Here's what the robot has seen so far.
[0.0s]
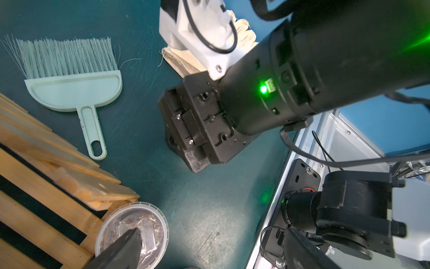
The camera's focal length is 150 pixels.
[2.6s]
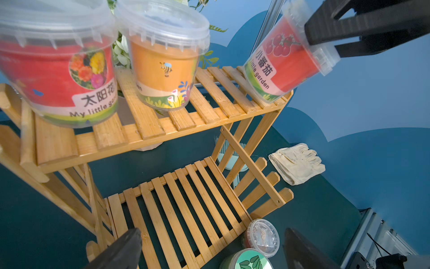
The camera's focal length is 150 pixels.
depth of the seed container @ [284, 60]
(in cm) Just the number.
13.6
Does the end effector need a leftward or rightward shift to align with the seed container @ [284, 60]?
right
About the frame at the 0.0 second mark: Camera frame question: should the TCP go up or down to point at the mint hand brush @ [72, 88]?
up
